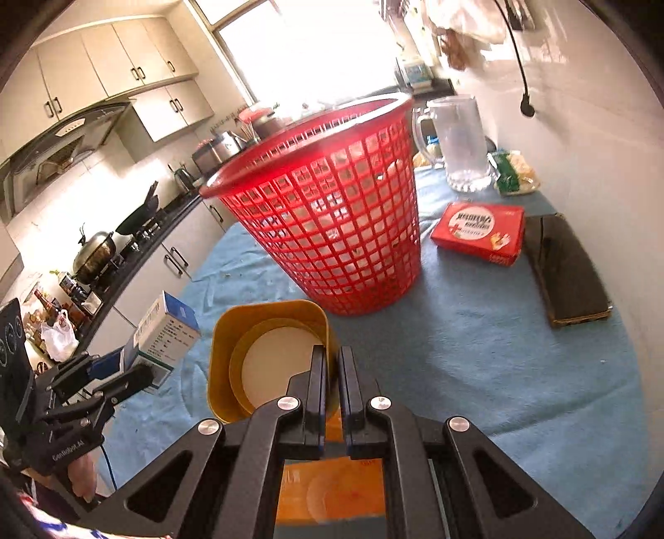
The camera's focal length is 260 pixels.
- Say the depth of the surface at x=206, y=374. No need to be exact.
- 29 centimeters
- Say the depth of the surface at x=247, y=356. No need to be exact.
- 15 centimeters
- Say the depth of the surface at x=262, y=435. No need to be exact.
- 6 centimeters
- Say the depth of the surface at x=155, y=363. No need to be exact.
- 15 centimeters
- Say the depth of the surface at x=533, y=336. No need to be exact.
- 16 centimeters
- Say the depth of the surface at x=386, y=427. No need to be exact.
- 7 centimeters
